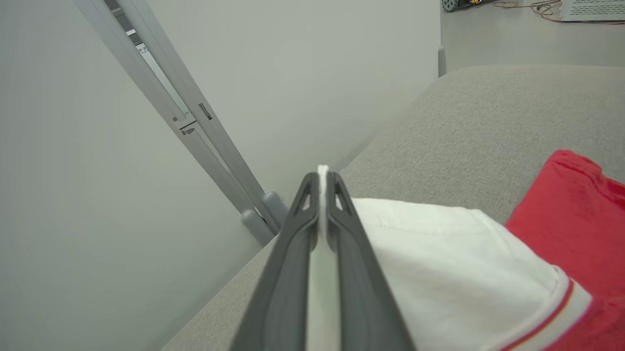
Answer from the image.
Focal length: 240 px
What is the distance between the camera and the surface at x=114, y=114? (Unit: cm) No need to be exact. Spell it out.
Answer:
Thirty-seven centimetres.
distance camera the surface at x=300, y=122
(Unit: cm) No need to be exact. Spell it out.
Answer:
Sixty-three centimetres.
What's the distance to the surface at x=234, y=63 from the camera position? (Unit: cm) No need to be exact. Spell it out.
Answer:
Forty-seven centimetres.
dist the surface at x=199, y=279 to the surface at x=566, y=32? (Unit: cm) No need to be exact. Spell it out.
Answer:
Two hundred twenty centimetres.
